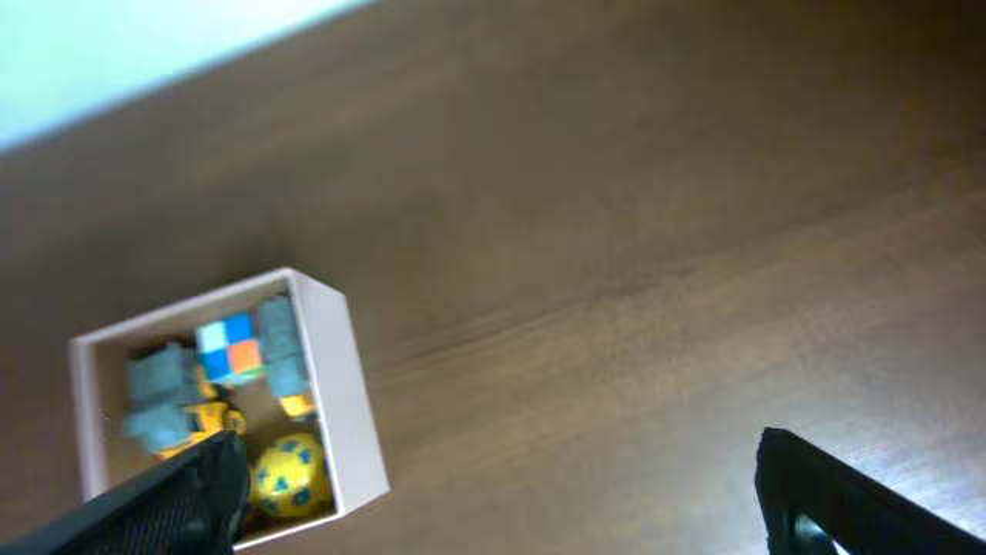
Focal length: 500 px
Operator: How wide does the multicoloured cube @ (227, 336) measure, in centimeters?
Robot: 5.5 cm.
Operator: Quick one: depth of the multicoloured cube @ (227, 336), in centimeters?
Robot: 43.0 cm.
